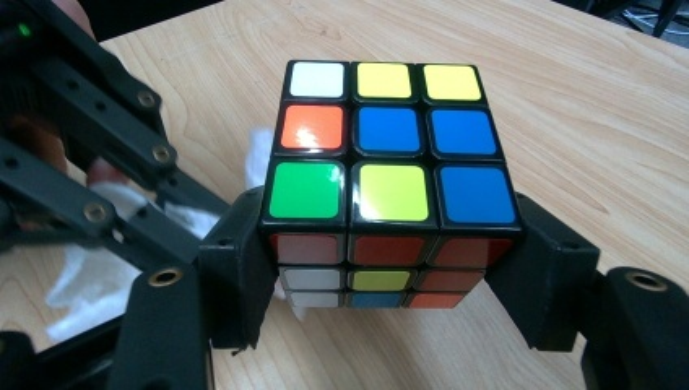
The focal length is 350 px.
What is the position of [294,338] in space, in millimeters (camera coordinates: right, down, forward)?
(-22, 65, 159)

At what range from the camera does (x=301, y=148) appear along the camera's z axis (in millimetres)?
74

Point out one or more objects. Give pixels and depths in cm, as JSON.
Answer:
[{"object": "cube", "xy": [387, 150], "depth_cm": 7.4}]

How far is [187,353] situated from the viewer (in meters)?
0.046

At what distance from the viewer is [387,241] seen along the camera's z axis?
68 mm

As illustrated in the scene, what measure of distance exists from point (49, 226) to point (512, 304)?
121 mm

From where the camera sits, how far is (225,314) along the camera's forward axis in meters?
0.064

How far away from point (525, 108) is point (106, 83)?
0.244 meters

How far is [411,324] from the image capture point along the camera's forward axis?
6.27 inches

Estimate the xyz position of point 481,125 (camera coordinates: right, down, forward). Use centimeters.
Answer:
(3.1, -1.5, 7.8)

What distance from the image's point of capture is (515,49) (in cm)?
29.3

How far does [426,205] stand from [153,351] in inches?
1.95

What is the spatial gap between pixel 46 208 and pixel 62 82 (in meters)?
0.042

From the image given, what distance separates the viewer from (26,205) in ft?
0.307

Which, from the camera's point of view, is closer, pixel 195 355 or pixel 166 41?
pixel 195 355

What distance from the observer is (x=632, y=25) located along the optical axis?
4.303 feet

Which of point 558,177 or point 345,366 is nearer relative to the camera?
point 345,366

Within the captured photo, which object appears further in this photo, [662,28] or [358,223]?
[662,28]
